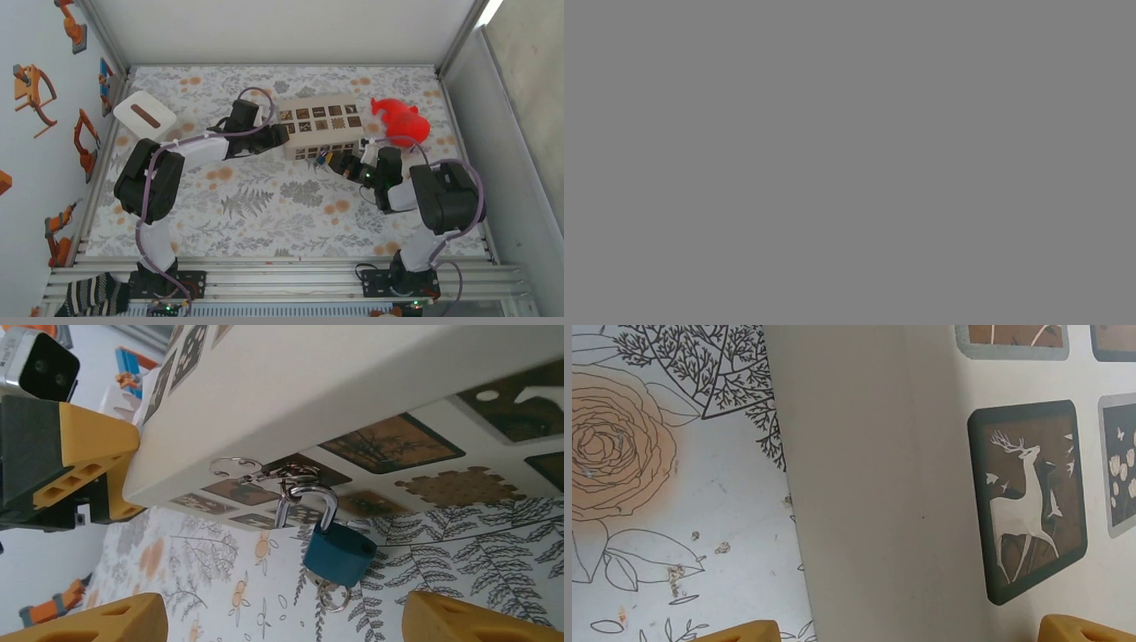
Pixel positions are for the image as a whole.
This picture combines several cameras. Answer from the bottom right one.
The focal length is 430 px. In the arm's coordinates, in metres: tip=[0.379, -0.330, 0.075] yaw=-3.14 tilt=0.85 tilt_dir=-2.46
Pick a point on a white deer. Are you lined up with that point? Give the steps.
White deer: pixel (1026, 500)
Spot straight below the gripper: (908, 639)
Error right in the picture ≈ 0.014 m
Error up in the picture ≈ 0.030 m
Picture right, in the arm's axes = (cos(yaw), sin(yaw)) = (cos(-3.14), sin(-3.14)) = (-1.000, -0.002)
Picture up, in the arm's axes = (-sin(yaw), cos(yaw)) = (0.002, -1.000)
Move = error right · picture right + error up · picture up = 0.014 · (-1.000, -0.002) + 0.030 · (0.002, -1.000) = (-0.014, -0.030) m
New position = tip + move = (0.379, -0.330) + (-0.014, -0.030) = (0.365, -0.360) m
Distance to move = √((-0.014)² + (-0.030)²) = 0.033 m
Lined up (within 0.02 m)? 0.033 ≥ 0.02, so no
